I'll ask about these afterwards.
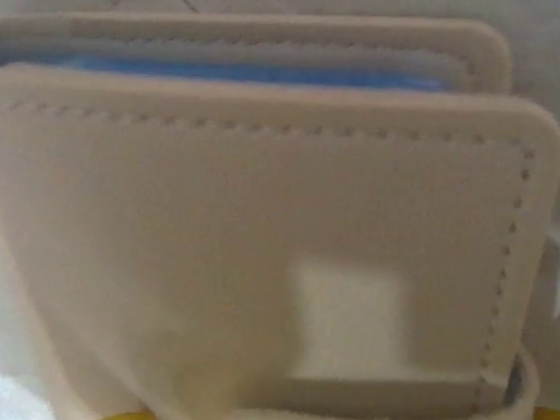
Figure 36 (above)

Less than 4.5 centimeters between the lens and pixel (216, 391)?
no

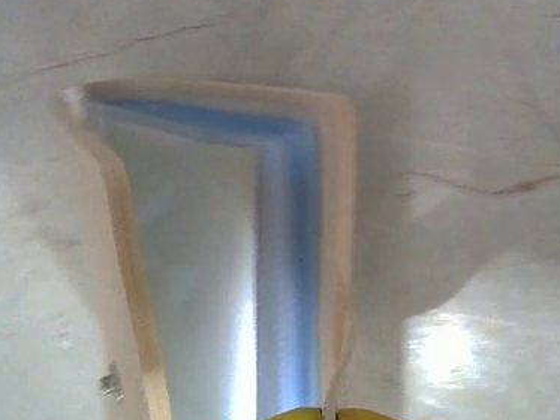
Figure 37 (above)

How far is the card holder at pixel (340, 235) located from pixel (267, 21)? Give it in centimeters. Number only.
4.9

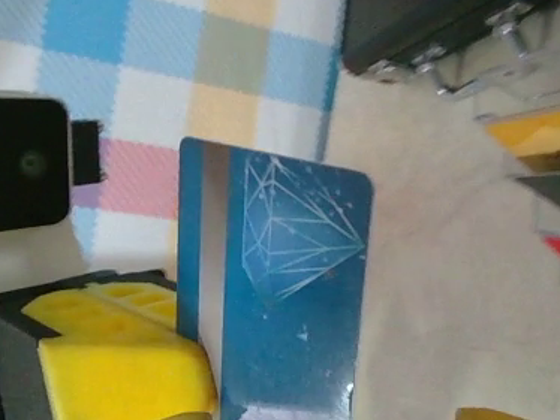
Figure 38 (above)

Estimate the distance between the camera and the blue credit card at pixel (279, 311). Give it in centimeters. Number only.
11.3

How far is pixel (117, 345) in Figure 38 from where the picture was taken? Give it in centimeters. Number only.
13.3

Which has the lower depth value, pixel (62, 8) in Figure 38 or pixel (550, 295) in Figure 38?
pixel (550, 295) in Figure 38

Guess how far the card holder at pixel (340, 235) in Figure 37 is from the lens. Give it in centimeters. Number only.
13.2

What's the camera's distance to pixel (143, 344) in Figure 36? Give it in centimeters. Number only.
8.3

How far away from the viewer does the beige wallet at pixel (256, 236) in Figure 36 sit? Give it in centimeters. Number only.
6.7

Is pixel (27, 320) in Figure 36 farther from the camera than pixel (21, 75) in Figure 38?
no

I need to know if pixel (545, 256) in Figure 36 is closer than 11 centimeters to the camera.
yes

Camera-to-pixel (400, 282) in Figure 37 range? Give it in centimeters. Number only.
12.8

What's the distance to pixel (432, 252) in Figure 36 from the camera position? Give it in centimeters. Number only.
6.2

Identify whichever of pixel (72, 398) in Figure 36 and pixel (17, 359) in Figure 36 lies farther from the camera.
pixel (17, 359) in Figure 36

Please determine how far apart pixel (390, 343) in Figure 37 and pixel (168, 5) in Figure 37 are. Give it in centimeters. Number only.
9.5

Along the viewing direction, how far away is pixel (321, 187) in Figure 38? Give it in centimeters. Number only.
10.2

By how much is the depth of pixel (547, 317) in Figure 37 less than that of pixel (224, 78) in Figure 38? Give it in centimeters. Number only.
64.3

